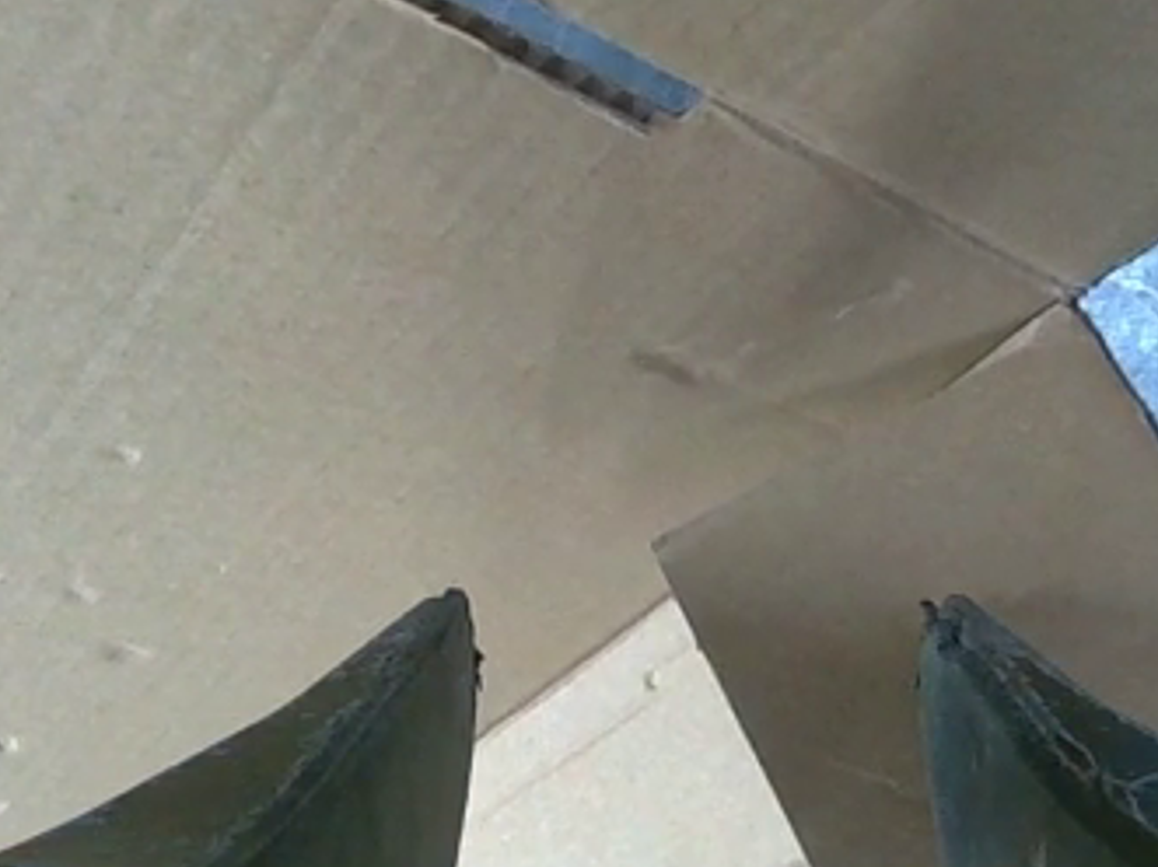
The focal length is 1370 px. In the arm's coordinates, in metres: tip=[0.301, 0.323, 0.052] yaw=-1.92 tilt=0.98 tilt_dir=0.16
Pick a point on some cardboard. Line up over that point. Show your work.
Cardboard: pixel (1026, 491)
Going straight down, the gripper lands at: (806, 601)
Offset right in the picture ~ 0.025 m
Offset up in the picture ~ 0.014 m
Picture right, in the arm's axes = (cos(yaw), sin(yaw)) = (cos(-1.92), sin(-1.92)) = (-0.342, -0.940)
Picture up, in the arm's axes = (-sin(yaw), cos(yaw)) = (0.940, -0.342)
Move = offset right * picture right + offset up * picture up = 0.025 * (-0.342, -0.940) + 0.014 * (0.940, -0.342) = (0.005, -0.028) m
Target = tip + move = (0.301, 0.323) + (0.005, -0.028) = (0.306, 0.295) m
Distance to move = sqrt(0.005**2 + (-0.028)**2) = 0.028 m
Lined up before the move (within 0.02 m)? 0.028 >= 0.02, so no
